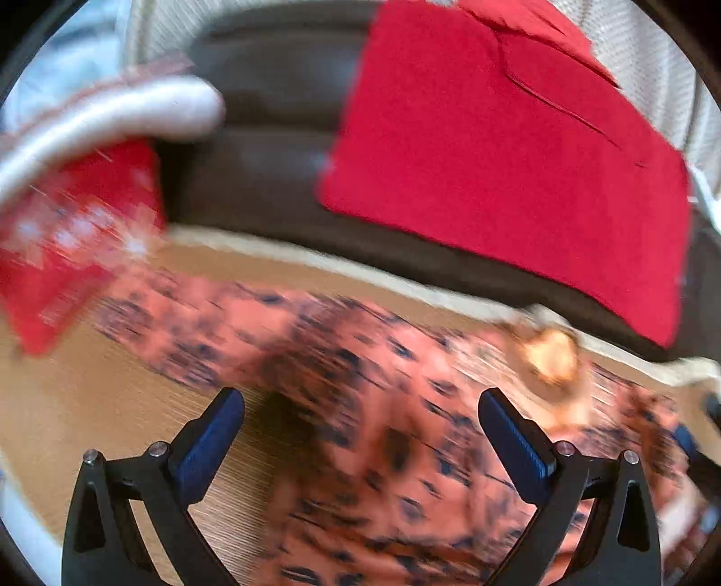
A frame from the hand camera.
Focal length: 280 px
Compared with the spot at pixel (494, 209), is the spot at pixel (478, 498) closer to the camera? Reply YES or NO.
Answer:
YES.
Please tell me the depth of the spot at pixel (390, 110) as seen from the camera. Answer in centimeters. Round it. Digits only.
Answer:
36
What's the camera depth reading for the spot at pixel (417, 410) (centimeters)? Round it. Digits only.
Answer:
22
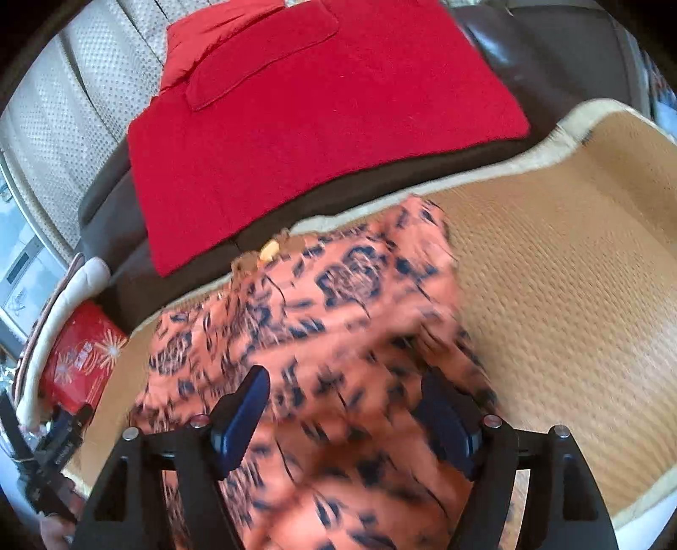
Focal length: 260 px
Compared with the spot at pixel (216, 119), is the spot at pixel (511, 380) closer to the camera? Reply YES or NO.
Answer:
YES.
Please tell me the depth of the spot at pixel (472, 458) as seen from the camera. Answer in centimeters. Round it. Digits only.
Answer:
6
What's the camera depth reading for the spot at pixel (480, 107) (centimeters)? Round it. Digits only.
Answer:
33
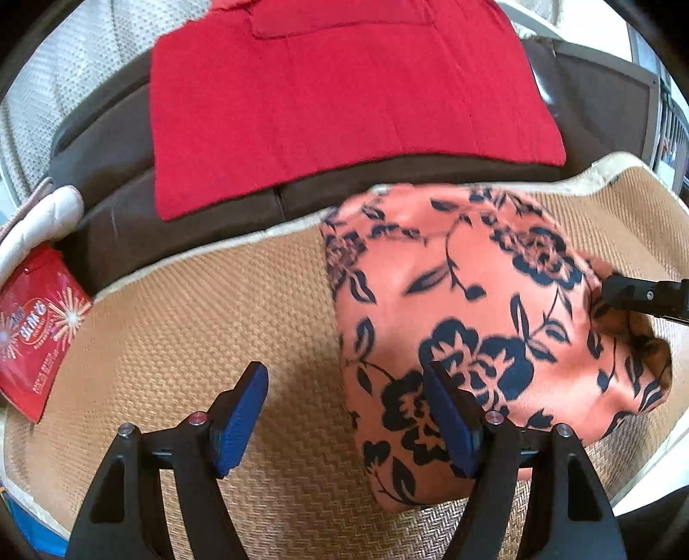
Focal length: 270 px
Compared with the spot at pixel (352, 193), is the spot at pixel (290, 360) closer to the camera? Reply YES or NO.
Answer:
YES.
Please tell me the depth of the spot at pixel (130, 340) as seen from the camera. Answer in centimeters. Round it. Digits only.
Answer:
31
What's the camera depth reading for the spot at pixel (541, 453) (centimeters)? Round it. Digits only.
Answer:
6
